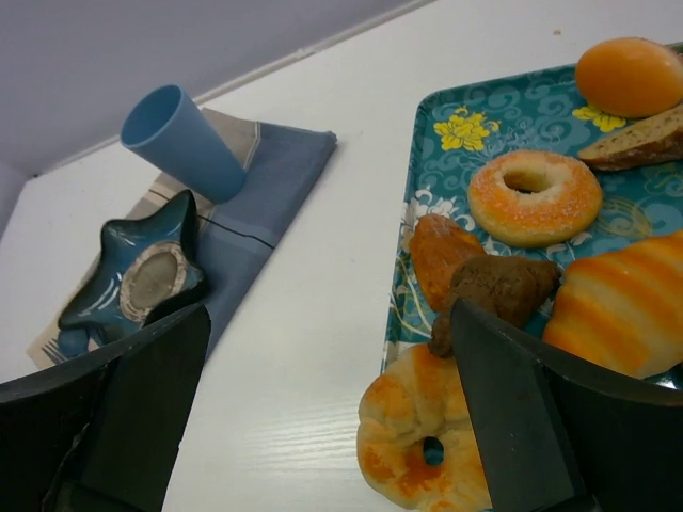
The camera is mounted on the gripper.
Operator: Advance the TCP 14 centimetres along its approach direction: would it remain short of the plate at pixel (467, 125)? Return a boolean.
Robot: True
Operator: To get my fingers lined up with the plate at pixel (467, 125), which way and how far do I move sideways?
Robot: Right: 13.0 centimetres.
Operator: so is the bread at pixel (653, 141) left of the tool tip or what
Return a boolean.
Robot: False
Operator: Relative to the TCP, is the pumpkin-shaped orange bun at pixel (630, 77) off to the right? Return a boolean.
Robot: True
